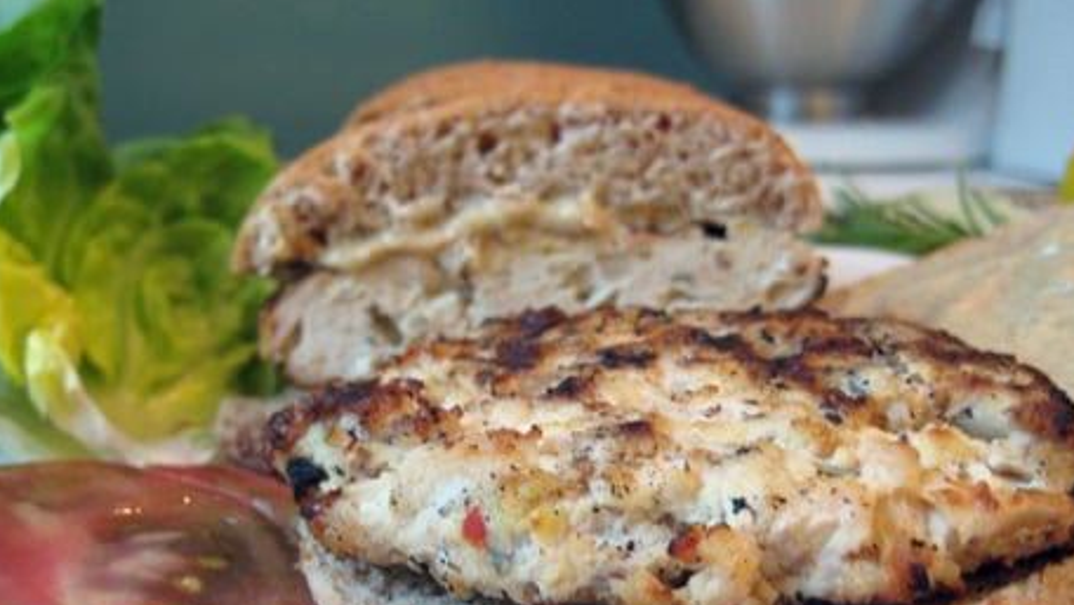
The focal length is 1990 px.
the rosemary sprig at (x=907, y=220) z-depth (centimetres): 43.5
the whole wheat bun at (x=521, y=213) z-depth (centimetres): 36.9
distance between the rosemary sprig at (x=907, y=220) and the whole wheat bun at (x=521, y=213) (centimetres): 10.9
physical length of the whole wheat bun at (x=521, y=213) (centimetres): 10.8
